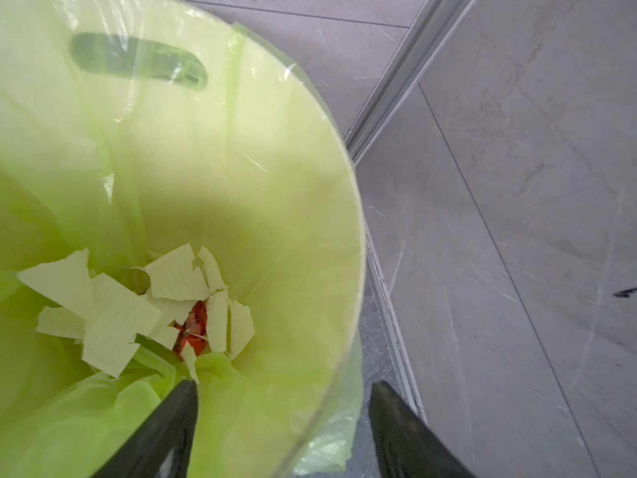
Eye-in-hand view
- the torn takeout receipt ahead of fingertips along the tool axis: 0.137 meters
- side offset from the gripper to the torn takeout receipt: Left by 0.179 meters
